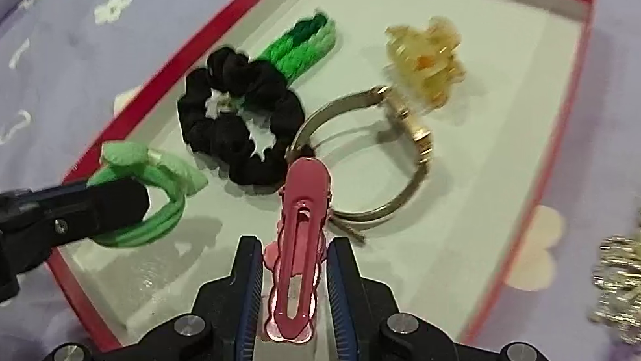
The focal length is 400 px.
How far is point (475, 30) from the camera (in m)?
0.207
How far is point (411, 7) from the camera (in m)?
0.235
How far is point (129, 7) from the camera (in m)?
0.335
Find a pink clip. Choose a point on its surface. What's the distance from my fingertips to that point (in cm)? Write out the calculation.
Where the fingertips would meet: at (293, 256), depth ≈ 12.9 cm
Pink clip: at (305, 194), depth ≈ 12.8 cm
Ahead = object depth - fingertip depth = 12.8 - 12.9 = -0.1 cm
Right of the fingertips ≈ 0.4 cm
Down from the fingertips ≈ -2.1 cm
Straight-line distance = √(ahead² + right² + down²) = √((-0.1)² + 0.4² + (-2.1)²) = 2.1 cm
